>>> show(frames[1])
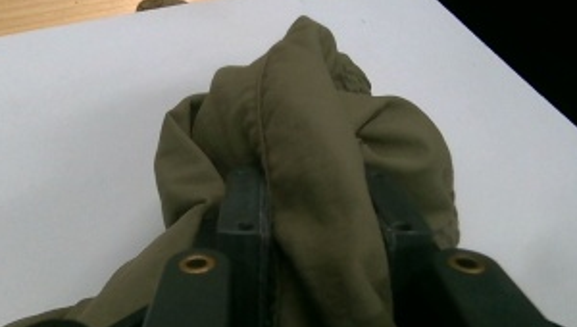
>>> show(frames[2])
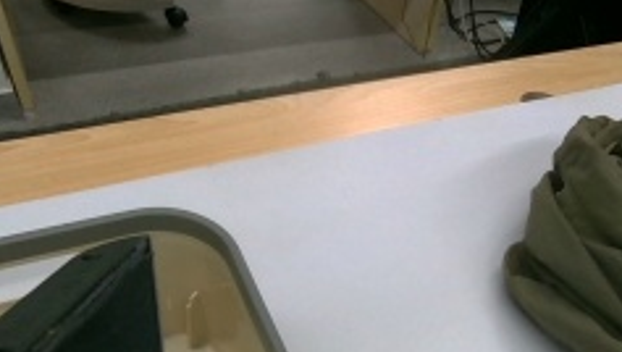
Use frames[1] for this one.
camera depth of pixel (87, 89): 22.6 centimetres
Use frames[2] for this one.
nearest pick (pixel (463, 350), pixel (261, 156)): Pixel (463, 350)
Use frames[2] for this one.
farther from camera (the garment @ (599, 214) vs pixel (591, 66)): Pixel (591, 66)
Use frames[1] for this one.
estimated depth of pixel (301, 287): 8.2 centimetres
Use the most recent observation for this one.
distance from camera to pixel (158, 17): 185.9 centimetres
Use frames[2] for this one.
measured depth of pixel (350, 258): 36.4 centimetres
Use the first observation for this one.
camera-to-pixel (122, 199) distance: 19.8 centimetres
